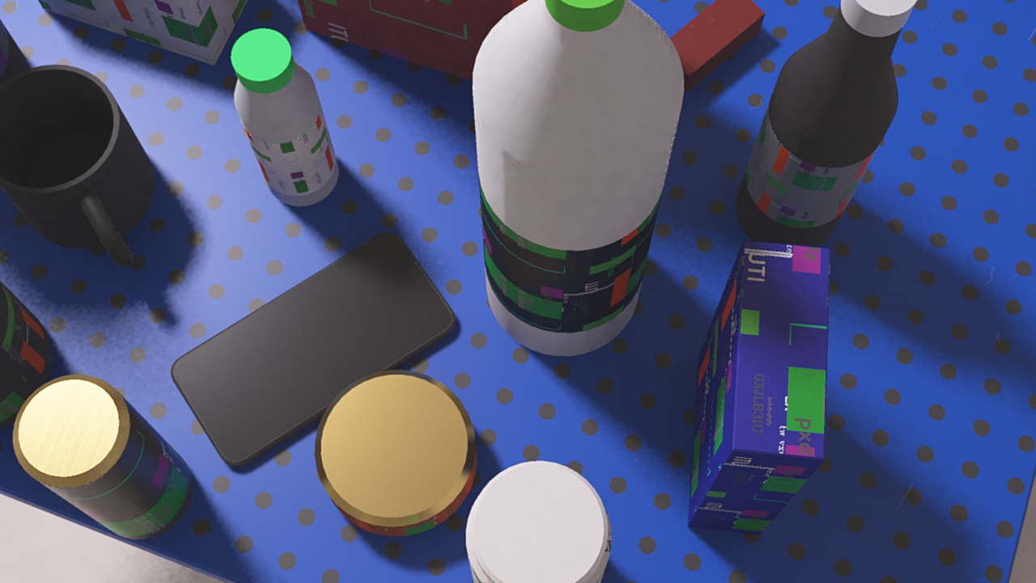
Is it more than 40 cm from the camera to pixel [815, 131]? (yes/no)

Yes.

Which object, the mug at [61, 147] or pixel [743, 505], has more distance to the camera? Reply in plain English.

Of the mug at [61, 147] and pixel [743, 505], the more distant from the viewpoint is the mug at [61, 147].

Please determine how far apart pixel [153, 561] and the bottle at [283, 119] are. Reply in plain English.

A straight line from pixel [153, 561] to the bottle at [283, 119] would be 80.6 cm long.

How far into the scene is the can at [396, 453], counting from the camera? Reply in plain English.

The camera's distance to the can at [396, 453] comes out to 71.0 cm.

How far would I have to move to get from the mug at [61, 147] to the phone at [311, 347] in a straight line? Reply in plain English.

From the mug at [61, 147] to the phone at [311, 347] it is 20.2 cm.

